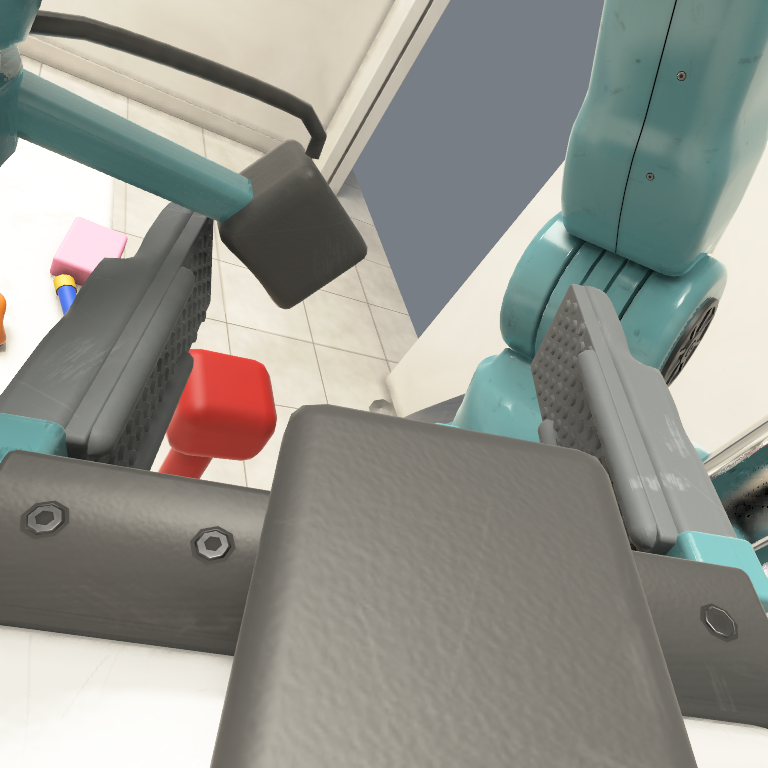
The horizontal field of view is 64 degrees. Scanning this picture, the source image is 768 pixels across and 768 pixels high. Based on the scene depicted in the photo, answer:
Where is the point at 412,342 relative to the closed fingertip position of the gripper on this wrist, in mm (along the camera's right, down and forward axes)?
(110, -137, 2220)

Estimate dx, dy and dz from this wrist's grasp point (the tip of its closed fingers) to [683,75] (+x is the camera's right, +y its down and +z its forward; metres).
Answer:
(0.131, -0.112, 0.112)

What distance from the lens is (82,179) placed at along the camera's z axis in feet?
1.764

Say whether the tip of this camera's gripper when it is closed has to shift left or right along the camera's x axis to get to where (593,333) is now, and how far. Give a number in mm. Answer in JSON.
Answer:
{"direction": "right", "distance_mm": 46}

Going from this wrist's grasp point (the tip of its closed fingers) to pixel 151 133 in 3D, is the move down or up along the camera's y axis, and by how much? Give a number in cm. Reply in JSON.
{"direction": "up", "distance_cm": 2.3}

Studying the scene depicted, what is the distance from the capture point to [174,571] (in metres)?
0.064

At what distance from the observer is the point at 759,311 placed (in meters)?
1.125

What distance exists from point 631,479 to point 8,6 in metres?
0.114

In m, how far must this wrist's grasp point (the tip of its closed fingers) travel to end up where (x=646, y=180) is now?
0.216

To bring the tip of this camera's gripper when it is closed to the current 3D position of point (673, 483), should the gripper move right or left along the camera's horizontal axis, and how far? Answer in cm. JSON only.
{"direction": "right", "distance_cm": 4.9}

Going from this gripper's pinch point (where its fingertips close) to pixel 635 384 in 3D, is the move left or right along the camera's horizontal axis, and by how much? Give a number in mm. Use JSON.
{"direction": "right", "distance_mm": 50}

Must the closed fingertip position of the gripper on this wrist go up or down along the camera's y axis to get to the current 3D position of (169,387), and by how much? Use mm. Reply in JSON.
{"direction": "down", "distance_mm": 24}

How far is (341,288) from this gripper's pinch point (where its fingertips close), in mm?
2232

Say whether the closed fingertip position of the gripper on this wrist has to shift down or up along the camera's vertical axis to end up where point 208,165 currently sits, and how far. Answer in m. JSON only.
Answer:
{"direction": "up", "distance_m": 0.019}

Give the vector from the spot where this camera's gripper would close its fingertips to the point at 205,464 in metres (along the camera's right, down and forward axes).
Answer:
(-0.070, 0.055, 0.083)

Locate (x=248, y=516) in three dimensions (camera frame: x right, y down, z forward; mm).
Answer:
(-16, 15, 71)

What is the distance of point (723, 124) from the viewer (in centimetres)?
27.5

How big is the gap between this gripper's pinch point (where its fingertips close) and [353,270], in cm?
237.9

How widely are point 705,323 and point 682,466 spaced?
0.322 meters

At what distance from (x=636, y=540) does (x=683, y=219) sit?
26.2 centimetres
